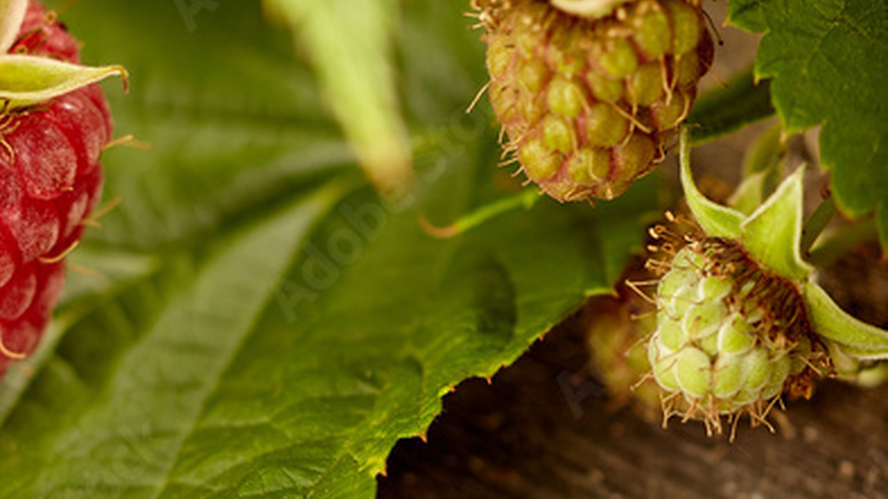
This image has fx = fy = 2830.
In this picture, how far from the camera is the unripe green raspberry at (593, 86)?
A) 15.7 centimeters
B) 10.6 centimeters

A) 15.7 centimeters

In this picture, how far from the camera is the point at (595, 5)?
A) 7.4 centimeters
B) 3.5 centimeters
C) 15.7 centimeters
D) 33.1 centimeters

C) 15.7 centimeters

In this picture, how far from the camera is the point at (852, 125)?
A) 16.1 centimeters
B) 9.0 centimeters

A) 16.1 centimeters

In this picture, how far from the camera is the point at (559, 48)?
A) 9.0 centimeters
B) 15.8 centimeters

B) 15.8 centimeters

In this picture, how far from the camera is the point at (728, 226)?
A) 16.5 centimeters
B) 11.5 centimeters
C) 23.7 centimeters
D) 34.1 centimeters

A) 16.5 centimeters

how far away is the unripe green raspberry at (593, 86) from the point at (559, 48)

0.3 centimeters

